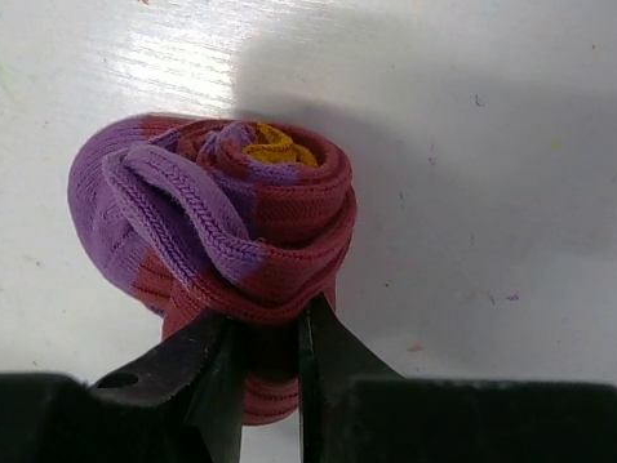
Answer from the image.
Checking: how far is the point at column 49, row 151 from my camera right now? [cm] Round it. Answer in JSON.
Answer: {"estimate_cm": 18}
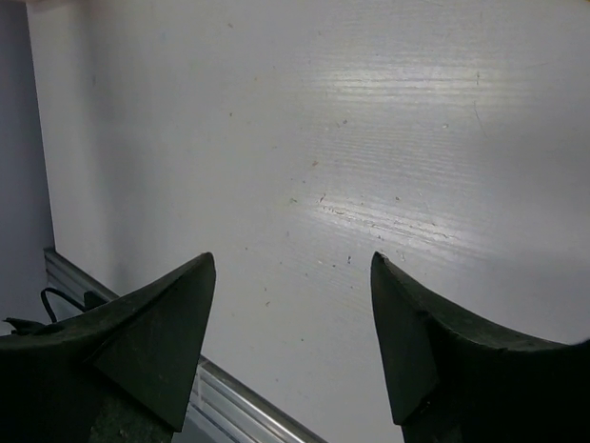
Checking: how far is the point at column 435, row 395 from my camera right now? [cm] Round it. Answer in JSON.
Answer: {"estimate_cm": 7}
